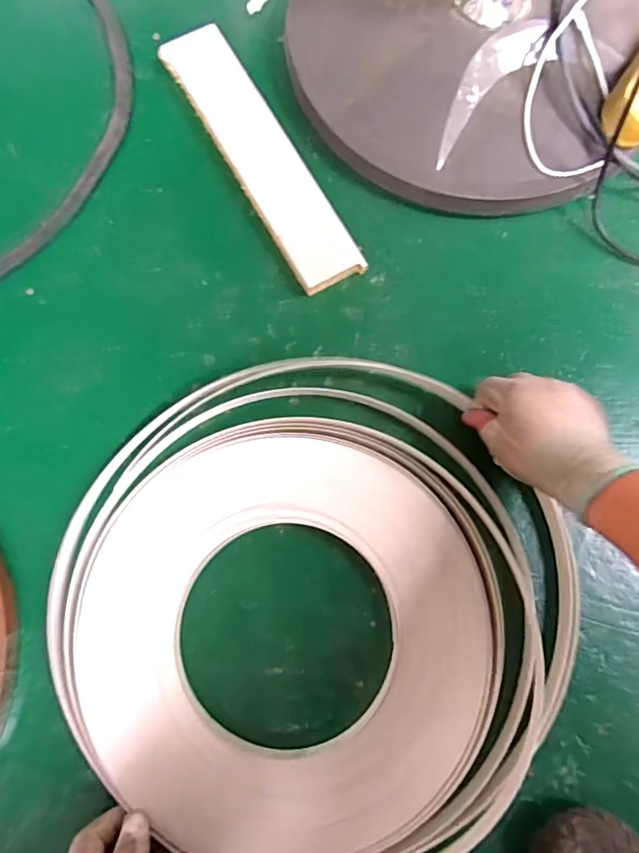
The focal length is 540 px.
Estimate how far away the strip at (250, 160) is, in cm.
58.9
